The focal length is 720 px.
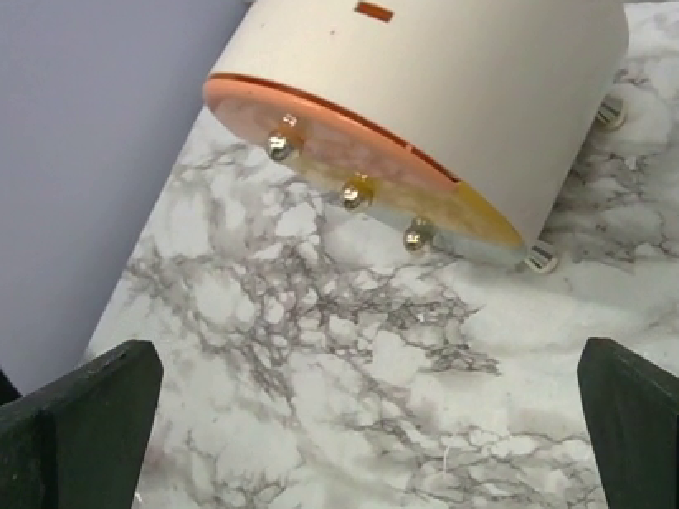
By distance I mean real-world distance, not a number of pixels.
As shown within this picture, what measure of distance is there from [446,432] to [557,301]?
128 mm

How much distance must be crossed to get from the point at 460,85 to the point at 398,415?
0.289 metres

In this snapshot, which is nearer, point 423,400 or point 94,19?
point 423,400

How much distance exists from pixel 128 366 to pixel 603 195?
18.21 inches

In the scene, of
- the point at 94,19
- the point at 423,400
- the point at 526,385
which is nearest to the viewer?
the point at 526,385

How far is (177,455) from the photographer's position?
2.353 ft

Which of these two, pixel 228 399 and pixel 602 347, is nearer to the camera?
pixel 602 347

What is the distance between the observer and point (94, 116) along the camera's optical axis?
903 mm

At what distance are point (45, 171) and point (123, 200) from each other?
103 mm

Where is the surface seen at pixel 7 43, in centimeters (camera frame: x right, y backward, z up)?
(-36.7, -82.6, 23.4)

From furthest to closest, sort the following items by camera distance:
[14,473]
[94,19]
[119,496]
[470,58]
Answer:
[94,19]
[470,58]
[119,496]
[14,473]

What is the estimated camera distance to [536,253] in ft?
1.707

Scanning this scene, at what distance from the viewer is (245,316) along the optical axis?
2.403ft

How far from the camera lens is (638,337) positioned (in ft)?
1.534

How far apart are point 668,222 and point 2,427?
0.476 meters

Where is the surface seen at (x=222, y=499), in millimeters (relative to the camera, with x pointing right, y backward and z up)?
(-105, -656, -222)

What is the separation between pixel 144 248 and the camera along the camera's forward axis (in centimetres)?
90.0

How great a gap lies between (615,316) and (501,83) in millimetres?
194

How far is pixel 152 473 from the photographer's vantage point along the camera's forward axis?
0.731m

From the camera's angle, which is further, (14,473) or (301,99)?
(301,99)

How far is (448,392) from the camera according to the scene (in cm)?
54.8

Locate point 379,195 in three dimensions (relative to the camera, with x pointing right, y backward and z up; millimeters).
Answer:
(28, -491, 40)

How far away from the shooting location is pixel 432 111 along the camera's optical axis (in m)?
0.376
